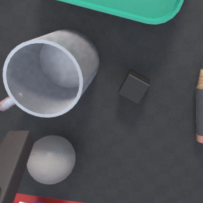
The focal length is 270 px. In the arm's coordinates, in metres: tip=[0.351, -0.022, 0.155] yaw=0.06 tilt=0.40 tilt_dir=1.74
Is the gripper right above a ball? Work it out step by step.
Ball: at (51, 159)
Where the gripper would land: (148, 52)
Gap right in the picture ≈ -0.111 m
Gap up in the picture ≈ -0.111 m
Picture right, in the arm's axes = (cos(yaw), sin(yaw)) = (cos(0.06), sin(0.06)) = (0.998, 0.060)
Picture up, in the arm's axes = (-sin(yaw), cos(yaw)) = (-0.060, 0.998)
Move = gap right · picture right + gap up · picture up = -0.111 · (0.998, 0.060) + (-0.111) · (-0.060, 0.998) = (-0.104, -0.117) m
Target = tip + move = (0.351, -0.022) + (-0.104, -0.117) = (0.247, -0.139) m
Distance to move = √((-0.104)² + (-0.117)²) = 0.157 m
Lined up (within 0.02 m)? 0.157 ≥ 0.02, so no
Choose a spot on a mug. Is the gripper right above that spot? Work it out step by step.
Mug: at (49, 73)
Where the gripper would land: (148, 52)
Gap right in the picture ≈ -0.120 m
Gap up in the picture ≈ -0.023 m
Picture right, in the arm's axes = (cos(yaw), sin(yaw)) = (cos(0.06), sin(0.06)) = (0.998, 0.060)
Picture up, in the arm's axes = (-sin(yaw), cos(yaw)) = (-0.060, 0.998)
Move = gap right · picture right + gap up · picture up = -0.120 · (0.998, 0.060) + (-0.023) · (-0.060, 0.998) = (-0.118, -0.030) m
Target = tip + move = (0.351, -0.022) + (-0.118, -0.030) = (0.233, -0.052) m
Distance to move = √((-0.118)² + (-0.030)²) = 0.122 m
Lined up (within 0.02 m)? 0.122 ≥ 0.02, so no
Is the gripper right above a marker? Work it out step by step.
Marker: at (202, 108)
Where the gripper would land: (148, 52)
Gap right in the picture ≈ 0.061 m
Gap up in the picture ≈ -0.064 m
Picture right, in the arm's axes = (cos(yaw), sin(yaw)) = (cos(0.06), sin(0.06)) = (0.998, 0.060)
Picture up, in the arm's axes = (-sin(yaw), cos(yaw)) = (-0.060, 0.998)
Move = gap right · picture right + gap up · picture up = 0.061 · (0.998, 0.060) + (-0.064) · (-0.060, 0.998) = (0.065, -0.060) m
Target = tip + move = (0.351, -0.022) + (0.065, -0.060) = (0.416, -0.082) m
Distance to move = √(0.065² + (-0.060)²) = 0.088 m
Lined up (within 0.02 m)? 0.088 ≥ 0.02, so no
